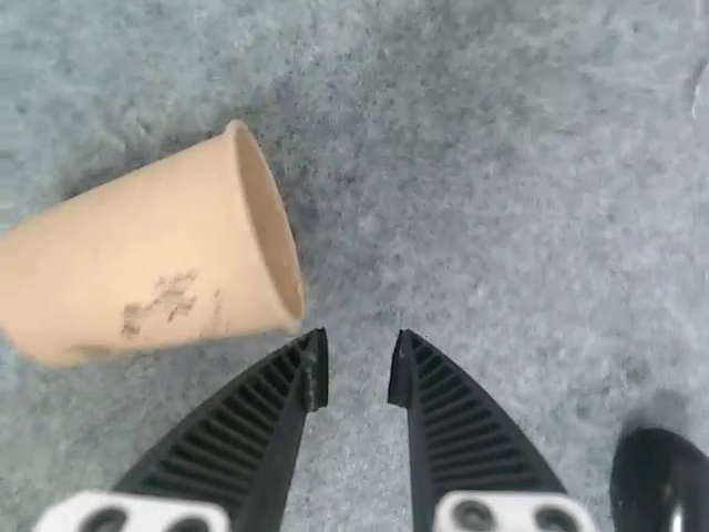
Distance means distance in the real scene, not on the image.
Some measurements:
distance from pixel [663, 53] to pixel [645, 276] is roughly 0.10 m
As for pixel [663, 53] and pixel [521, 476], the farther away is pixel [663, 53].
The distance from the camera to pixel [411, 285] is 0.22 m.
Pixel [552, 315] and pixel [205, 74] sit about 0.18 m from each other.
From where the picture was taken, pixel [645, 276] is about 0.24 m away.
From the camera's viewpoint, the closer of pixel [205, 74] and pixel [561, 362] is pixel [205, 74].
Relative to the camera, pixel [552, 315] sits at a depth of 0.24 m.
